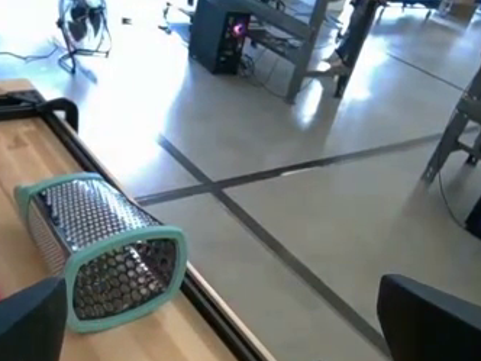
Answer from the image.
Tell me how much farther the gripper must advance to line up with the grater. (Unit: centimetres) ~36.2cm
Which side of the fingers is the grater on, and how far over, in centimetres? left by 11.2cm
